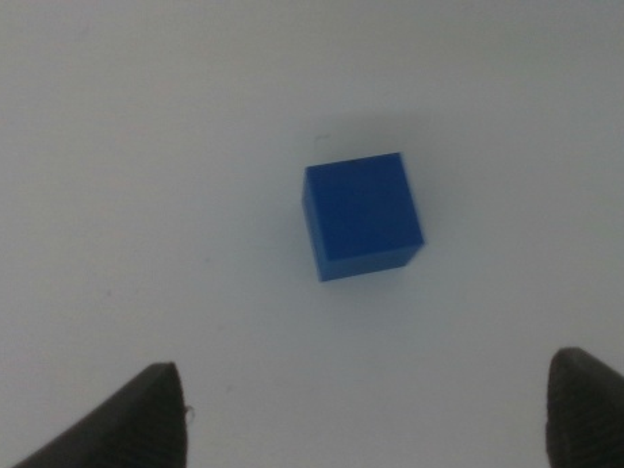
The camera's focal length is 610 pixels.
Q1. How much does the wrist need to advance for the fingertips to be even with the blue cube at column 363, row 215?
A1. 19.2 centimeters

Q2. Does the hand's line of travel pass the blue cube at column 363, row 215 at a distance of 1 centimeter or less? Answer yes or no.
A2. no

